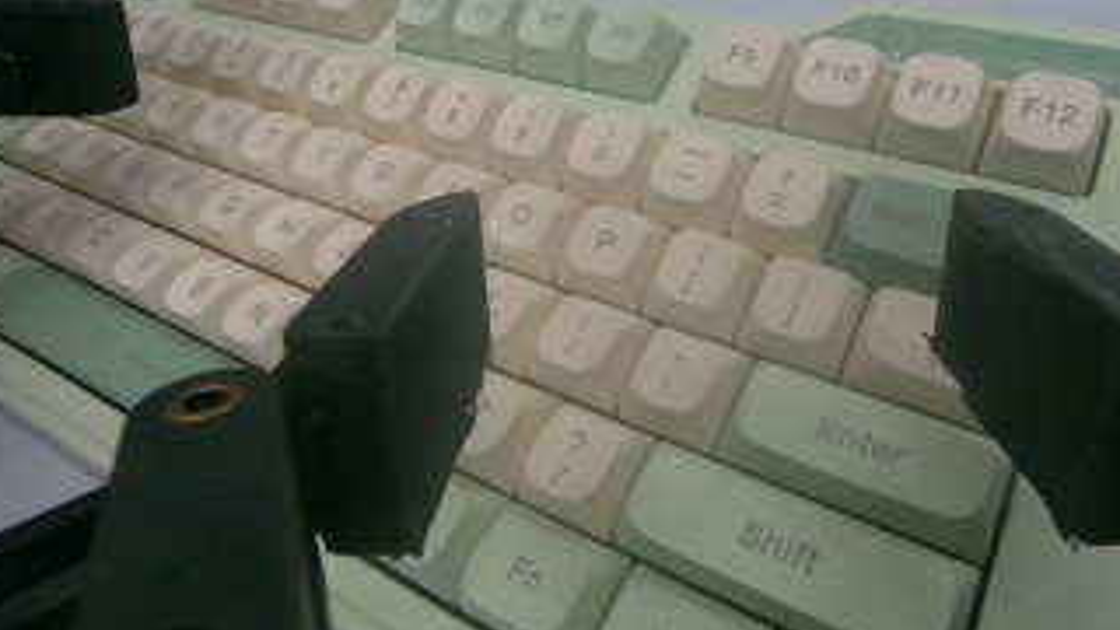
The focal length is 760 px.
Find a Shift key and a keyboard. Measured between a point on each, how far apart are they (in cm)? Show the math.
Shift key: at (848, 586), depth: about 10.2 cm
Keyboard: at (740, 502), depth: about 11.2 cm
Difference across the image: about 1.6 cm
Depth difference = 11.2 - 10.2 = 1.0 cm
Straight-line distance = sqrt(difference across the image^2 + depth difference^2) = sqrt(1.6^2 + 1.0^2) = 1.9 cm
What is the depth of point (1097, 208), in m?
0.127
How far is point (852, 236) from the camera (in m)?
0.128
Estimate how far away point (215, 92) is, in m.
0.201
